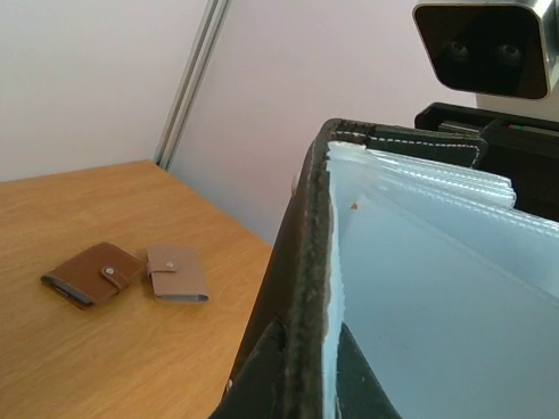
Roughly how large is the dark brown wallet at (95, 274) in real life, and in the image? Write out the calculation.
Real span ~ 10.2 cm
Edges: (63, 294), (129, 254)
Apparent span = sqrt((129 - 63)**2 + (294 - 254)**2) = 77 px
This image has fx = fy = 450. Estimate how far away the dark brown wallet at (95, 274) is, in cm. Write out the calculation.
Distance = focal length * real span / apparent span = 450 * 10.2 / 77 = 59.6 cm
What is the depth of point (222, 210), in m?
0.928
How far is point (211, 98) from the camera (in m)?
0.897
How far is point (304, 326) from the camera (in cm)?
7.4
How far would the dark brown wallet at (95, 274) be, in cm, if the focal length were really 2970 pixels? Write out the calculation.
Distance = focal length * real span / apparent span = 2970 * 10.2 / 77 = 393.4 cm
